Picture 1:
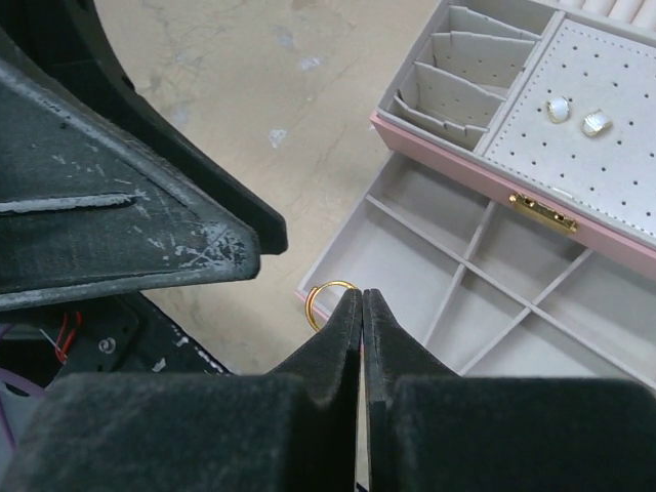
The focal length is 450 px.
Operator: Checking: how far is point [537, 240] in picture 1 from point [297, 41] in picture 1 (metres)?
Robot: 0.265 meters
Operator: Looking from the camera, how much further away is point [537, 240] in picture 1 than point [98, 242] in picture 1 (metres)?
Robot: 0.161 meters
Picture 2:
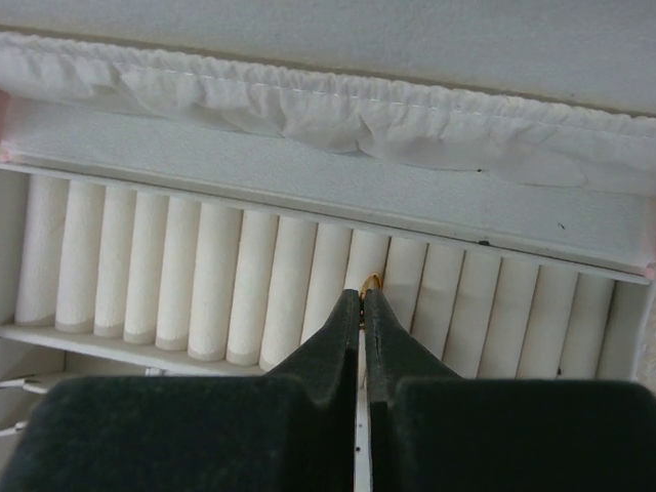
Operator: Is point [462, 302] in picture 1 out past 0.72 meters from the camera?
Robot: No
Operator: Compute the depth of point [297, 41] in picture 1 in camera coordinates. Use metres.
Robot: 0.394 meters
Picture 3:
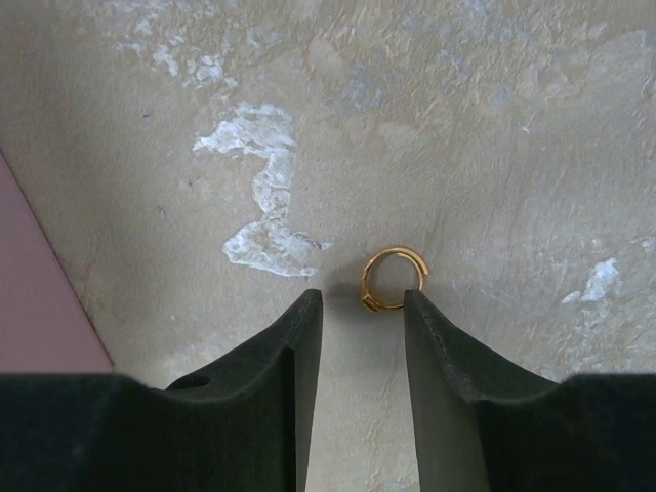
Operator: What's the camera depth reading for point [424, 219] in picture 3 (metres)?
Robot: 0.146 meters
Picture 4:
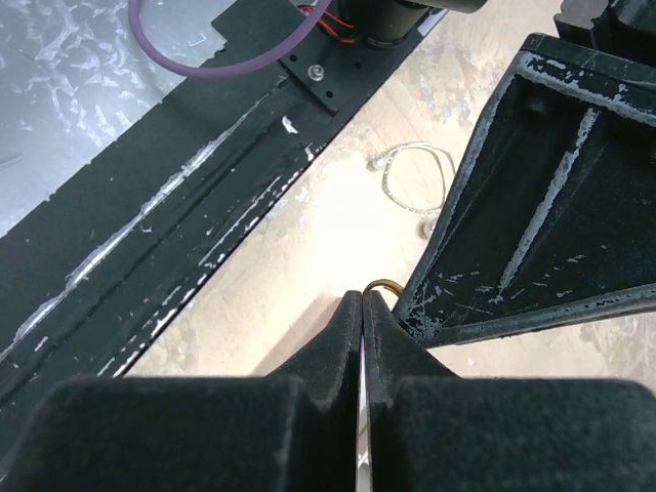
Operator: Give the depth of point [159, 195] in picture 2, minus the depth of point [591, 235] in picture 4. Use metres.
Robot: 0.071 meters
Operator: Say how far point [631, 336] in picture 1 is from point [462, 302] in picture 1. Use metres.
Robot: 0.103 meters
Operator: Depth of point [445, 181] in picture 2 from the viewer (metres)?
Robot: 0.139 meters
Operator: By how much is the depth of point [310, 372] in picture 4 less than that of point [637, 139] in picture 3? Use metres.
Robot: 0.048 meters
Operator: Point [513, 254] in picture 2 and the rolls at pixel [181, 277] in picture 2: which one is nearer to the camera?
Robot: Point [513, 254] in picture 2
